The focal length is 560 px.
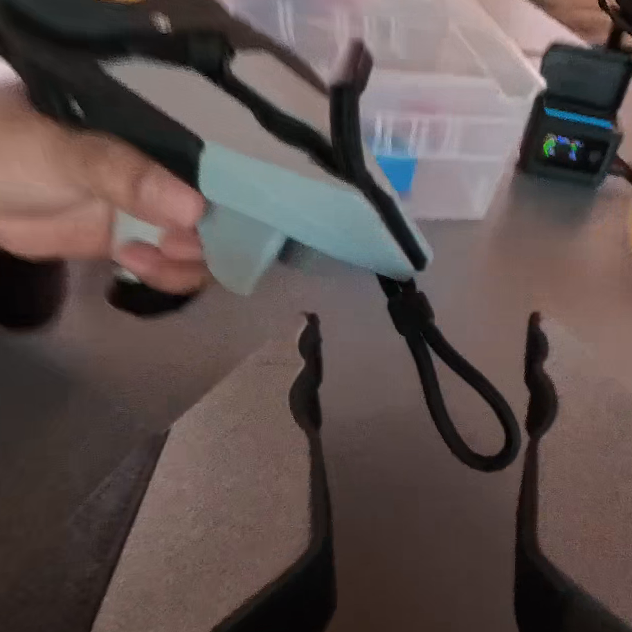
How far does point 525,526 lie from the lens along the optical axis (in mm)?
70

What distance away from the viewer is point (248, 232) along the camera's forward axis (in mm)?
185

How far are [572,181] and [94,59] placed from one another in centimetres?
39.6

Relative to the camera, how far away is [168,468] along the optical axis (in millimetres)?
89

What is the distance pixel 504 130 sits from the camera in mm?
355

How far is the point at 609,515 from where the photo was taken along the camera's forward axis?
6.9 centimetres

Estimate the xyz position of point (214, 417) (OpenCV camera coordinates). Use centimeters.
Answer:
(-1.6, 1.8, 10.0)

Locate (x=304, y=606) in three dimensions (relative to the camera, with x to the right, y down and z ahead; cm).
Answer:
(-0.1, 3.7, 6.9)

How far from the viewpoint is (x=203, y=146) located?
163 millimetres

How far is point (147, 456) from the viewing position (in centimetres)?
9.3

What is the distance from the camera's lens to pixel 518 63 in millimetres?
363

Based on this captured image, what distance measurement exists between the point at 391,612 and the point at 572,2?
190.57 inches

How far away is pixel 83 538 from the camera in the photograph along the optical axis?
7.9cm

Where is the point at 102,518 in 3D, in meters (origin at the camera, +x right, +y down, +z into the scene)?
(-0.028, 0.028, 0.082)
